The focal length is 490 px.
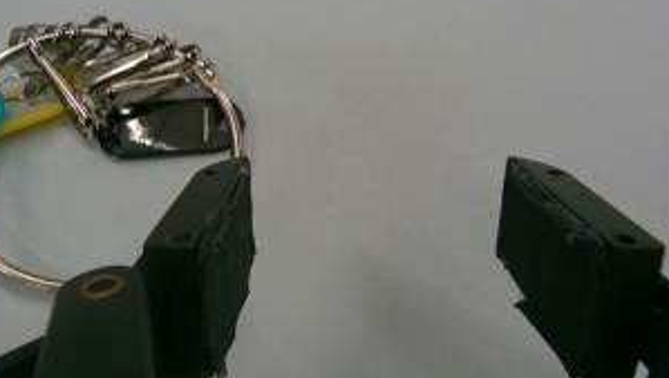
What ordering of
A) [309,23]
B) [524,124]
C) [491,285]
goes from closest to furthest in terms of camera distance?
[491,285]
[524,124]
[309,23]

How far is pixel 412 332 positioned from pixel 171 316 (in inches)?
3.25

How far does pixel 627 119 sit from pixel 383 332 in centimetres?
11.5

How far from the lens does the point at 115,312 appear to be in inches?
2.44

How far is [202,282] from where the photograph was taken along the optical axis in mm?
69

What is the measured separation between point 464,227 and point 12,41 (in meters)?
0.171

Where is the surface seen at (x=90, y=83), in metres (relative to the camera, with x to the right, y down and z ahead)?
(-0.080, -0.034, 0.157)

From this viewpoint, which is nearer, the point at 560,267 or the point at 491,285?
the point at 560,267

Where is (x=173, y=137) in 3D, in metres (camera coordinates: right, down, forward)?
(-0.053, -0.017, 0.159)

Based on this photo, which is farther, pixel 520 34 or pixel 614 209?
pixel 520 34

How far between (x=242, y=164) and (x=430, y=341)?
7.5 centimetres

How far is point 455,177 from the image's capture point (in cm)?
15.8

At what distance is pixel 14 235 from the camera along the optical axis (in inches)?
5.75

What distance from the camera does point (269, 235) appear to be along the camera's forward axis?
0.148m

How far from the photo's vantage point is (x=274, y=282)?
0.141 meters

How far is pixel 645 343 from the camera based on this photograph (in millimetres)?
70

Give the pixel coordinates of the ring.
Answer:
[164, 128]

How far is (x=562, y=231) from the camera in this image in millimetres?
76
